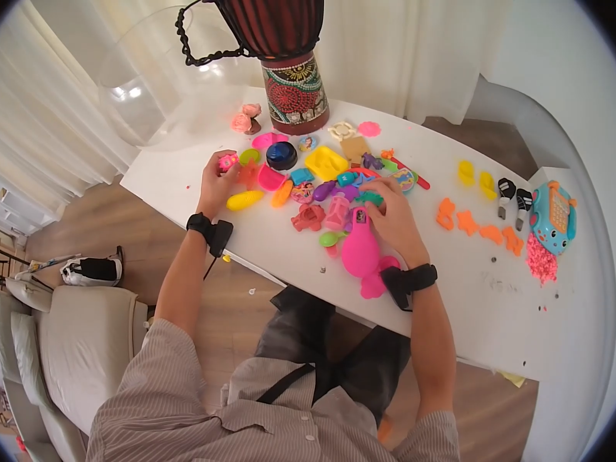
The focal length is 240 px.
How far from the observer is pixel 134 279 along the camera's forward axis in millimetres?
1091

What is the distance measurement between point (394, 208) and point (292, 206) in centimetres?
19.4

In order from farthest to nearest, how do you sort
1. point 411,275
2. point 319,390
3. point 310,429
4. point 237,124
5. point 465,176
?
point 237,124 → point 465,176 → point 319,390 → point 411,275 → point 310,429

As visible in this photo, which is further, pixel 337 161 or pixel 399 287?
pixel 337 161

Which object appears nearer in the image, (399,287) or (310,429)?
(310,429)

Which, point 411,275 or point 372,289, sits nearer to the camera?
point 411,275

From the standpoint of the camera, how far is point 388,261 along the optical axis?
15.69 inches

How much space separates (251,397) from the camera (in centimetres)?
36.9

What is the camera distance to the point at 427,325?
1.020 feet

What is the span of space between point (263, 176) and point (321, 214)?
144 mm

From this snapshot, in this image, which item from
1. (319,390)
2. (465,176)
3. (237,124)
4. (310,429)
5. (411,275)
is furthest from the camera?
(237,124)

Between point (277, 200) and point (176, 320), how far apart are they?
0.953ft

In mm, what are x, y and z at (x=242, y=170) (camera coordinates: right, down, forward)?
(-142, -133, 497)

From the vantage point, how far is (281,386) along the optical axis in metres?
0.391

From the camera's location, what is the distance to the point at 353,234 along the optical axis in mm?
419

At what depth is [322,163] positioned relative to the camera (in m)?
0.489

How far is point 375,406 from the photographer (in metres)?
0.383

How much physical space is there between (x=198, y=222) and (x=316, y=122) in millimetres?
343

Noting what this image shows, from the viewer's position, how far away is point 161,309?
29.5 cm

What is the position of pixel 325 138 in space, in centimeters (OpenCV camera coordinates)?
(4.2, -21.3, 51.7)

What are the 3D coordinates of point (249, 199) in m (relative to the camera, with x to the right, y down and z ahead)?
(-0.118, -0.064, 0.468)

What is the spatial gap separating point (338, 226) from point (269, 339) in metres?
0.318

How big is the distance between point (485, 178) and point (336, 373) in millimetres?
550
